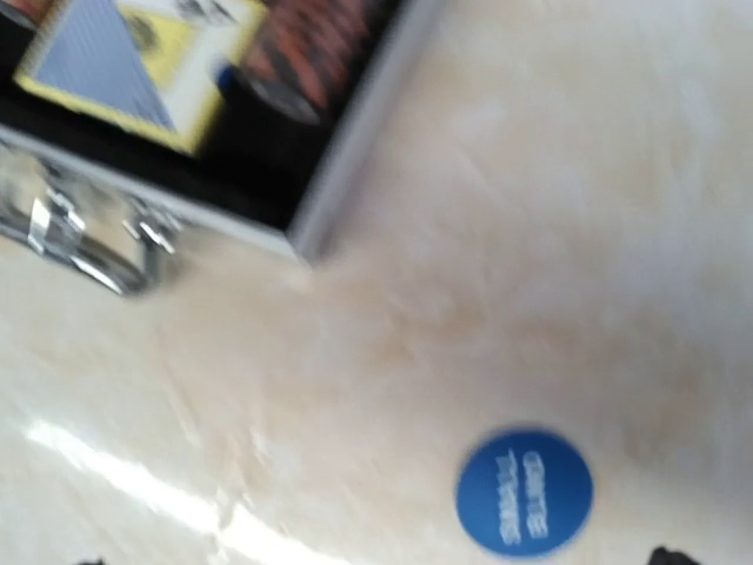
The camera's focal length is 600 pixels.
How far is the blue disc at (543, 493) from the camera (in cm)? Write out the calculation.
Actual size ≈ 4.8 cm
Opposite edges: (455, 493), (593, 493)
Size in pixels = 593 - 455 = 138 px
Depth = focal length × actual size / size in pixels = 600 × 4.8 / 138 = 20.9 cm
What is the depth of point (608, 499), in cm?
19.7
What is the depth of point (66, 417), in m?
0.225
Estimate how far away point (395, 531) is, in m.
0.205
